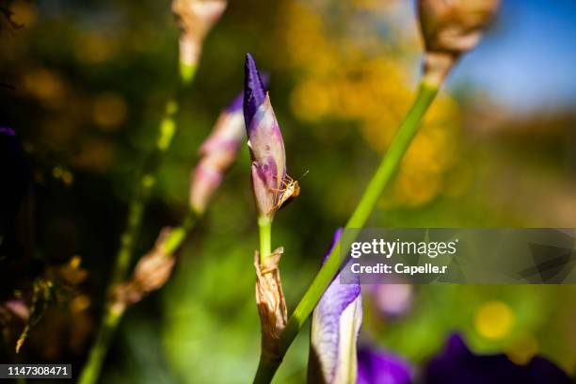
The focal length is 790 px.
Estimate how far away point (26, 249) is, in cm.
34.4
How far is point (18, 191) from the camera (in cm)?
32.8
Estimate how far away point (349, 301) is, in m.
0.322
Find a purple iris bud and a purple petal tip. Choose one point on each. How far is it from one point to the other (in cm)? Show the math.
Purple iris bud: at (263, 142), depth ≈ 30.9 cm
Purple petal tip: at (252, 89), depth ≈ 30.8 cm
Offset in the image plane ≈ 2.1 cm
Depth offset = 30.9 − 30.8 = 0.1 cm
Straight-line distance = √(offset in the image plane² + depth offset²) = √(2.1² + 0.1²) = 2.1 cm
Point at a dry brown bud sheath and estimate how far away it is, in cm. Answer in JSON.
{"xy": [270, 302], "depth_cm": 30.1}
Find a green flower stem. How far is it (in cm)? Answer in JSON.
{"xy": [356, 220], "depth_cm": 30.2}
